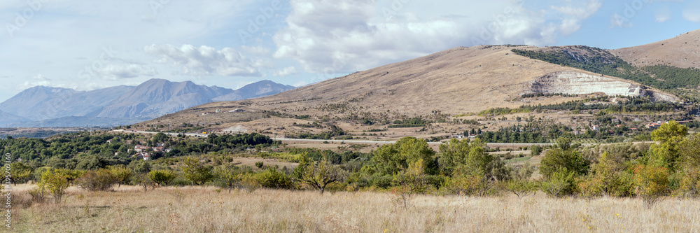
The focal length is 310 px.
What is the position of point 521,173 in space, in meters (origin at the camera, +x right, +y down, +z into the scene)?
(21.46, 7.17, 38.50)

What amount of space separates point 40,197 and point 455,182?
20151 millimetres

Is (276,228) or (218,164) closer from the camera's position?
(276,228)

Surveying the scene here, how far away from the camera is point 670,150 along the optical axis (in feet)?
114

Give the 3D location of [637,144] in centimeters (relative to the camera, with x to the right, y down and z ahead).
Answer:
(5241, 511, 5622)

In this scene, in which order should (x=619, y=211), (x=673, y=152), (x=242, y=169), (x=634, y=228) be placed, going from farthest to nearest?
(x=242, y=169), (x=673, y=152), (x=619, y=211), (x=634, y=228)

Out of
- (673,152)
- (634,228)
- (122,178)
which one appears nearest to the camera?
(634,228)

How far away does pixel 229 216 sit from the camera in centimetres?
813

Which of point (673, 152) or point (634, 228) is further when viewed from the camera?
point (673, 152)

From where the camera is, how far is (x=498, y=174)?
119 feet

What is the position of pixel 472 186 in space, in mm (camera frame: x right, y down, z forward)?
(6794, 3871, 17047)

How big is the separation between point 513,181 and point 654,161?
2734cm

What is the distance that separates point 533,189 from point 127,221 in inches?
876

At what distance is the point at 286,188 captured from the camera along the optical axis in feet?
84.7

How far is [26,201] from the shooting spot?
12688 mm

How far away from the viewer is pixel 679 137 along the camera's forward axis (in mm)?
34500

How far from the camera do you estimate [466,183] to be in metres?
17.0

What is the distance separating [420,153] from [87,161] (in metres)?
47.8

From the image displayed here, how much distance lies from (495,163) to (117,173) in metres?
39.4

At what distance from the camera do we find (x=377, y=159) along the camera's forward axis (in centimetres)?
4644

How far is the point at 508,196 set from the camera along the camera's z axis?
632 inches

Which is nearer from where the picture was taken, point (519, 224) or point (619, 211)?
point (519, 224)

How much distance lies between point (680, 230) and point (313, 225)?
8700mm
